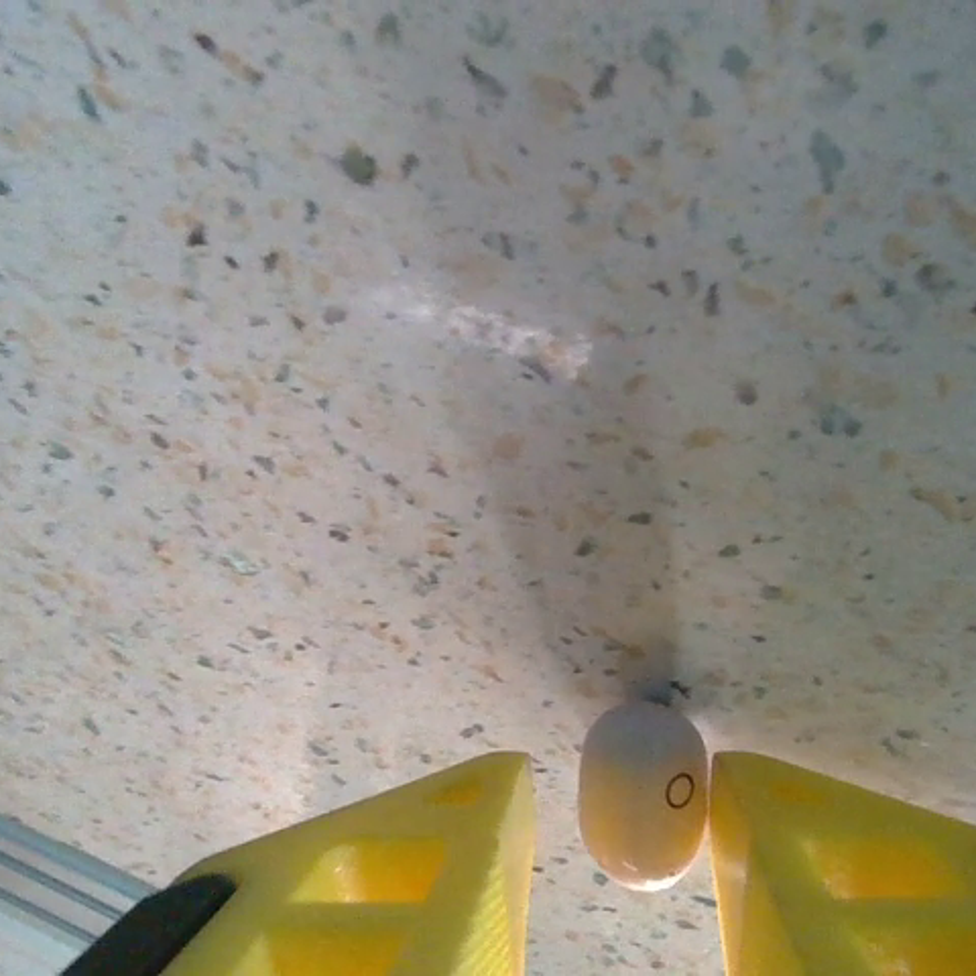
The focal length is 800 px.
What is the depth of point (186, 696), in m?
0.137
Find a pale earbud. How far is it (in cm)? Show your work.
Location: (643, 767)
Opposite edges: (642, 702), (642, 889)
Size in pixels = 889 - 702 = 187 px
Real size ≈ 2.1 cm
Depth = focal length · real size / size in pixels = 800 · 2.1 / 187 = 9.0 cm
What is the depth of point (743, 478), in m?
0.078
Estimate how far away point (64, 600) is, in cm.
13.3
